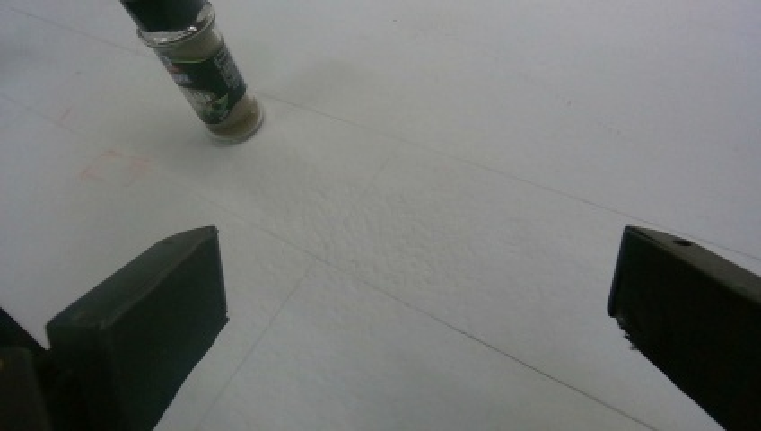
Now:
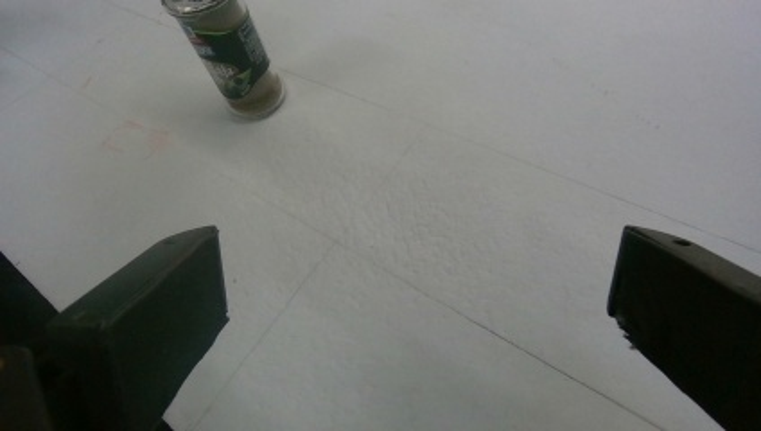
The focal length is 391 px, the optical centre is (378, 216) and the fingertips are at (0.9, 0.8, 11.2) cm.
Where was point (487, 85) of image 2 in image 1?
[457, 100]
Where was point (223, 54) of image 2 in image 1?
[200, 81]
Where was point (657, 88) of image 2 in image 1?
[617, 97]
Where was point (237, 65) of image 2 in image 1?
[214, 90]
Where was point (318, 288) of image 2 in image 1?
[301, 304]
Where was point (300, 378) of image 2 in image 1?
[286, 393]
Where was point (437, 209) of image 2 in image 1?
[414, 221]
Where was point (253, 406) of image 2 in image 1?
[241, 425]
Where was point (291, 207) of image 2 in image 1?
[272, 226]
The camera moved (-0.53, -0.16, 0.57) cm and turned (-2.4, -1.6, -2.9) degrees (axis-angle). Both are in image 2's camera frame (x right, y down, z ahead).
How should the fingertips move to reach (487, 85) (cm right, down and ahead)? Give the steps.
Same point in image 1: (457, 100)
Lens distortion: small
Without the rotation = (457, 100) rotated by (2.4, 1.6, 2.9) degrees = (476, 86)
Parallax in x = 476 - 487 = -11 px
Pixels from centre = 476 - 378 = 98 px
Depth = (focal length * move right - pixels from centre * move ahead) / parallax = (391 * (-0.53) - 98 * 0.57) / (-11) = (-207.23 - 55.86) / (-11) = -263.09 / (-11) = 23.9 cm
Right of the camera = (x - centre x) * depth / focal length = (487 - 378) * 23.9 / 391 = 6.7 cm
Down from the camera = (y - centre y) * depth / focal length = (85 - 216) * 23.9 / 391 = -8.0 cm
From the fingertips = (right, down, depth) - fingertips = (6.7, -8.0, 23.9) - (0.9, 0.8, 11.2) = (5.8, -8.8, 12.7) cm
Would the fingertips close on that exact spot? no
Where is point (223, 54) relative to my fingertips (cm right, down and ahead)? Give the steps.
Same point in image 1: (200, 81)
Lens distortion: small
Without the rotation = (200, 81) rotated by (2.4, 1.6, 2.9) degrees = (218, 55)
Parallax in x = 218 - 223 = -5 px, too small to triangulate
Depth: about 21.5 cm
Right of the camera = (x - centre x) * depth / focal length = (223 - 378) * 21.5 / 391 = -8.5 cm
Down from the camera = (y - centre y) * depth / focal length = (54 - 216) * 21.5 / 391 = -8.9 cm
From the fingertips = (right, down, depth) - fingertips = (-8.5, -8.9, 21.5) - (0.9, 0.8, 11.2) = (-9.4, -9.7, 10.3) cm
Would the fingertips close on that exact spot? no
